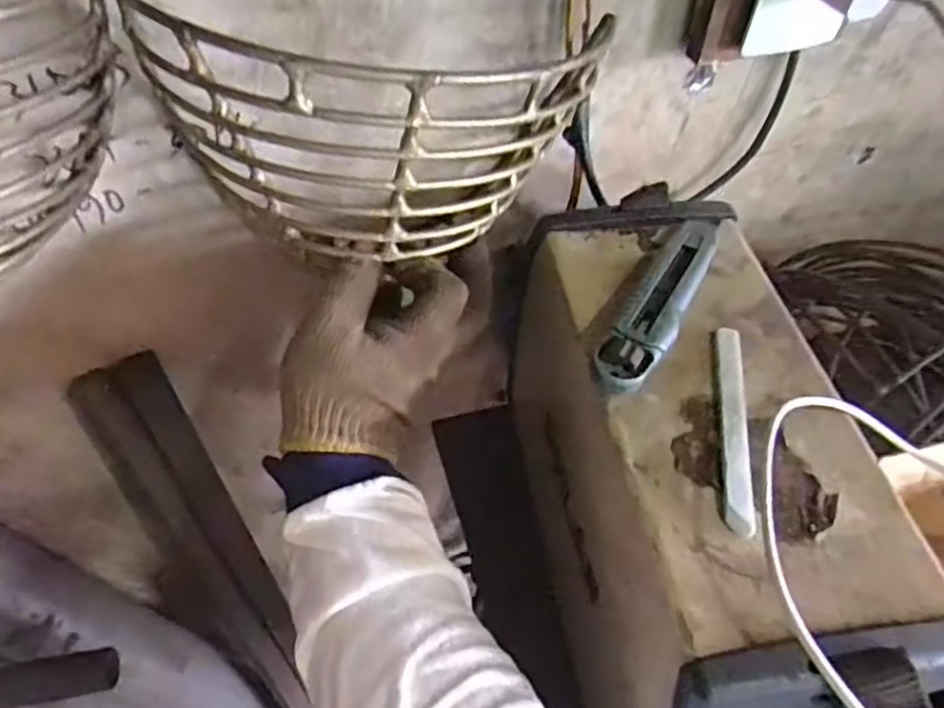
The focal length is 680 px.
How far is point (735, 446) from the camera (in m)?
0.340
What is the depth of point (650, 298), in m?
0.369
